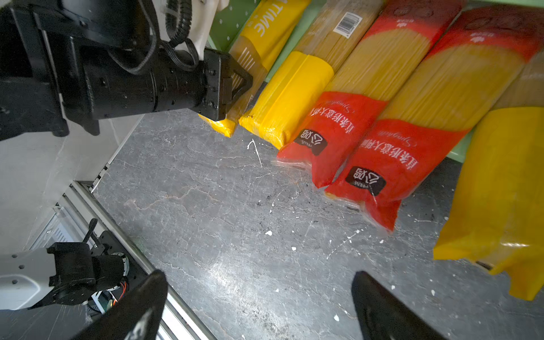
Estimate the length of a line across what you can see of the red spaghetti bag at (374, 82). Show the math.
Actual size ≈ 7.5 cm
Opposite edges: (345, 61), (392, 96)
Size in pixels = √((392 - 345)² + (96 - 61)²) = 59 px
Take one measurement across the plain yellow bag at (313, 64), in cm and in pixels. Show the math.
Actual size ≈ 6.7 cm
Opposite edges: (294, 50), (331, 77)
Size in pixels = √((331 - 294)² + (77 - 50)²) = 46 px
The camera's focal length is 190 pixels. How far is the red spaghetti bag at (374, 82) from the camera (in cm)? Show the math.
Distance from the camera = focal length · actual size / size in pixels = 190 · 7.5 / 59 = 24.2 cm
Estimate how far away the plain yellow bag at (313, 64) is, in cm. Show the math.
Distance from the camera = focal length · actual size / size in pixels = 190 · 6.7 / 46 = 27.7 cm
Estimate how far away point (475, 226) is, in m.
0.171
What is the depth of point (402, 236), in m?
0.306
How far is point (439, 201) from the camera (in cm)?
30.6
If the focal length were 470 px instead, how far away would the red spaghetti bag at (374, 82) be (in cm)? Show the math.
Distance from the camera = focal length · actual size / size in pixels = 470 · 7.5 / 59 = 59.7 cm
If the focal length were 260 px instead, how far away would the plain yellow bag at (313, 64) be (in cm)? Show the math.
Distance from the camera = focal length · actual size / size in pixels = 260 · 6.7 / 46 = 37.9 cm
